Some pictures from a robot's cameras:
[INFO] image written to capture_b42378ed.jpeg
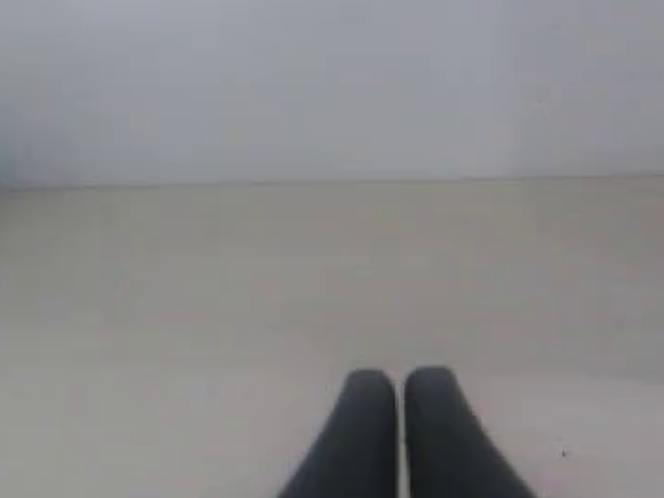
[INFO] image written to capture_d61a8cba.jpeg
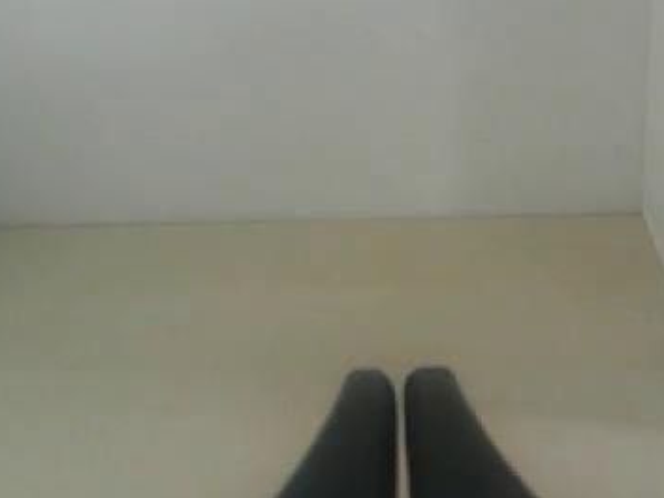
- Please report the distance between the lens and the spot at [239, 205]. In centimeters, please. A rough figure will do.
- Depth: 73 cm.
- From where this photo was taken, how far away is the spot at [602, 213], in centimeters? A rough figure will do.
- About 68 cm from the camera.
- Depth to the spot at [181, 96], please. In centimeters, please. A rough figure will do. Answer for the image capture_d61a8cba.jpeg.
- Depth: 69 cm.
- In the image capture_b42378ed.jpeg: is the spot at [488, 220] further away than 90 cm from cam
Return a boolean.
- False
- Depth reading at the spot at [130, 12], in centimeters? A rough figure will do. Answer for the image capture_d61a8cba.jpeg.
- Depth: 67 cm.
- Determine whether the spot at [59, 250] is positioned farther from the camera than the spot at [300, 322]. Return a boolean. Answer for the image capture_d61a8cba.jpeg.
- True
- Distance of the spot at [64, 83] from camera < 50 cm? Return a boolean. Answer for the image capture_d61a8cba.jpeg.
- False
